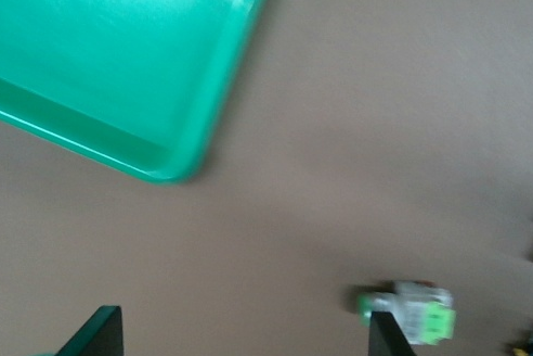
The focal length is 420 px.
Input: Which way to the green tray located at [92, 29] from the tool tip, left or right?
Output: Left
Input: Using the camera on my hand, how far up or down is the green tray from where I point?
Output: 15.2 cm up
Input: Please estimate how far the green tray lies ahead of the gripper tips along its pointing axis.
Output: Approximately 14.0 cm
